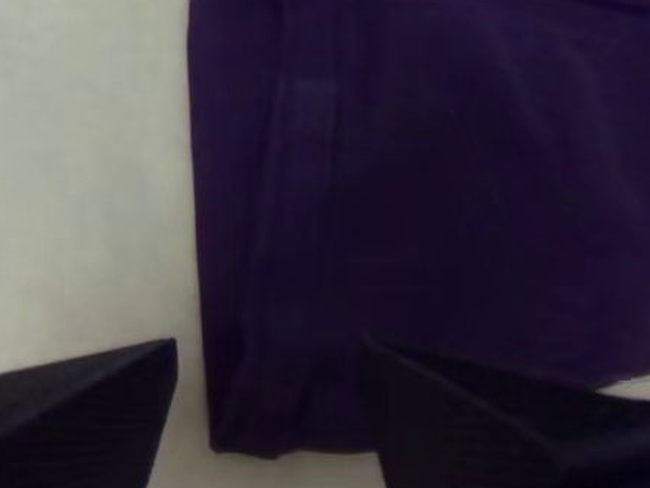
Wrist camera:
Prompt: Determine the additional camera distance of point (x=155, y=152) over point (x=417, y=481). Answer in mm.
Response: 57 mm

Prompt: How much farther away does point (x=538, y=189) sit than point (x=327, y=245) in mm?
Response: 21 mm

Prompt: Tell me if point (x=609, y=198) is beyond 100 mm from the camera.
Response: yes

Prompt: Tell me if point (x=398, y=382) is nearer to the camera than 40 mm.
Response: no

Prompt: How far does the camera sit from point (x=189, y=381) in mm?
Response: 131 mm

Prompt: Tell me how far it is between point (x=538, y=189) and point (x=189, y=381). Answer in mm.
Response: 123 mm

